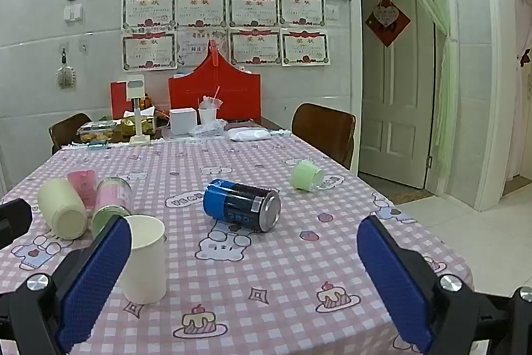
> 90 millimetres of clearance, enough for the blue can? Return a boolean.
True
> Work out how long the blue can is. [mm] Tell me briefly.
Somewhere around 124 millimetres.
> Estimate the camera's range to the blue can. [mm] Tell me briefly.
I'd estimate 454 millimetres.
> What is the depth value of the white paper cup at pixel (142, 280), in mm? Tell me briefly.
Roughly 292 millimetres from the viewpoint.
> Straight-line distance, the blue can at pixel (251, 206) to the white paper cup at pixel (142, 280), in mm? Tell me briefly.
Roughly 206 millimetres.
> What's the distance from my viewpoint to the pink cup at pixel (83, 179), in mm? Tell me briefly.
530 millimetres, roughly.
